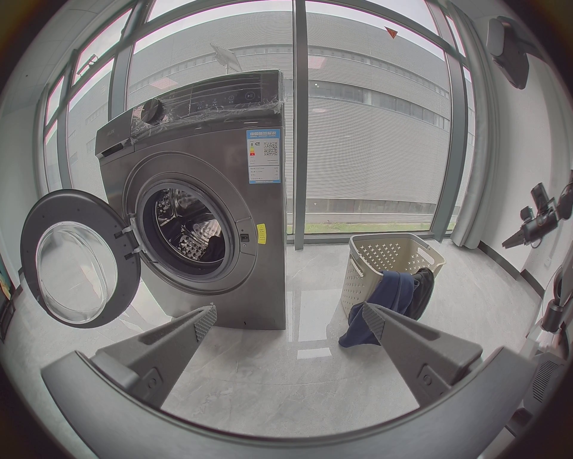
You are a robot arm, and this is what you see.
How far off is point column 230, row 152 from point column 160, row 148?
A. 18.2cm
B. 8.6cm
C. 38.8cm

A

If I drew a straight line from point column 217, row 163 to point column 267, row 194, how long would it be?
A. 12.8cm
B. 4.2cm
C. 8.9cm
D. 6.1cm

A

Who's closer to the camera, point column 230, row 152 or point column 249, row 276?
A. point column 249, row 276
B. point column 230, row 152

B

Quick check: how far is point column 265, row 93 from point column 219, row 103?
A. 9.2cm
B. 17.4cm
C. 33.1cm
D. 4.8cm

A

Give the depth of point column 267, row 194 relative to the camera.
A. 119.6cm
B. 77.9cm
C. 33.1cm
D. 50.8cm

C

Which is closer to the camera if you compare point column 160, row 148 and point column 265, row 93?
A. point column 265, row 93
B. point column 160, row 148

A

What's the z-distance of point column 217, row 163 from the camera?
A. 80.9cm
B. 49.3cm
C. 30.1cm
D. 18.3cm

C

